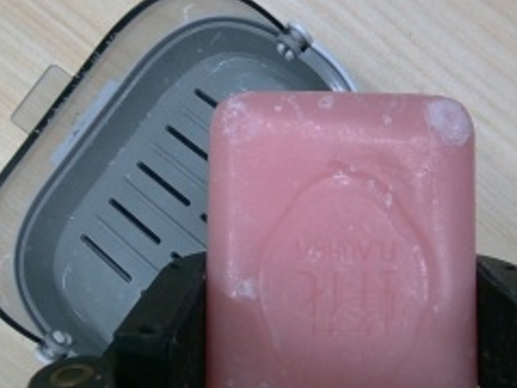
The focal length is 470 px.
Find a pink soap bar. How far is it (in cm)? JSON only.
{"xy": [342, 382], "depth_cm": 8.2}
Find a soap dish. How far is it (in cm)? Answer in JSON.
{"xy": [94, 207], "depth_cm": 16.8}
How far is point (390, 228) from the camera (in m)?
0.082
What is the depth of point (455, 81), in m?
0.196
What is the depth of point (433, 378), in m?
0.083
